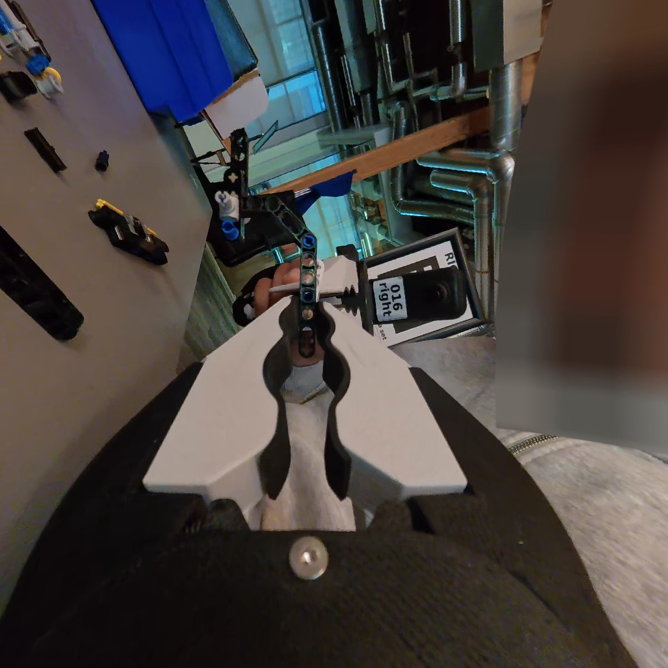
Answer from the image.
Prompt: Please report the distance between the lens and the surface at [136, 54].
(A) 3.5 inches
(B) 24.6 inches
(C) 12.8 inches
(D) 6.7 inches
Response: C

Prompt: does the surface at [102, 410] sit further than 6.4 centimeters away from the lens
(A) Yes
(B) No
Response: A

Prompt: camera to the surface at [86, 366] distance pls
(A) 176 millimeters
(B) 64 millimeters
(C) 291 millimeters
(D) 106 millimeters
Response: D

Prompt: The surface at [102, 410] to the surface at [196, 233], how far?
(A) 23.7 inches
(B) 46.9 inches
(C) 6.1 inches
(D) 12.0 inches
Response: D

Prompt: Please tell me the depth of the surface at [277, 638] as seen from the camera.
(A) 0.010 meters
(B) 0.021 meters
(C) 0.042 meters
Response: C

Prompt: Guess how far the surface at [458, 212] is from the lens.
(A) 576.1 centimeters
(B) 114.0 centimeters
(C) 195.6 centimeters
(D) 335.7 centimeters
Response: D

